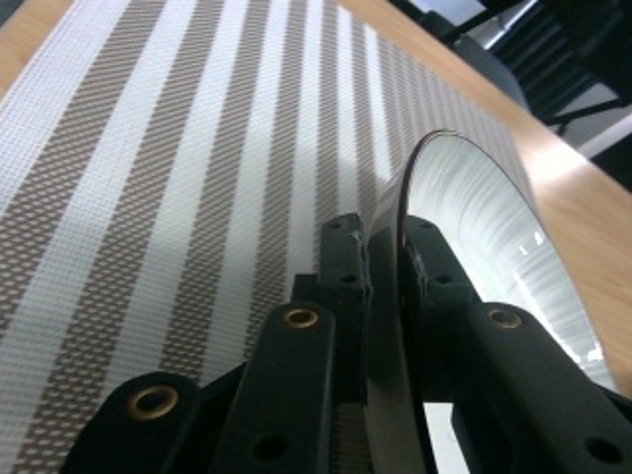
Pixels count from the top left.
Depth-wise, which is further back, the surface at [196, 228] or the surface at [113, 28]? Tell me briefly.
The surface at [113, 28] is more distant.

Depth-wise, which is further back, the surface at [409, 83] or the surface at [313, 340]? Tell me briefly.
The surface at [409, 83] is more distant.

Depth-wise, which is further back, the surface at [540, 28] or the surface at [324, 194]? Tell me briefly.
The surface at [540, 28] is more distant.

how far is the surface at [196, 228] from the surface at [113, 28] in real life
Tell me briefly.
Roughly 86 millimeters.

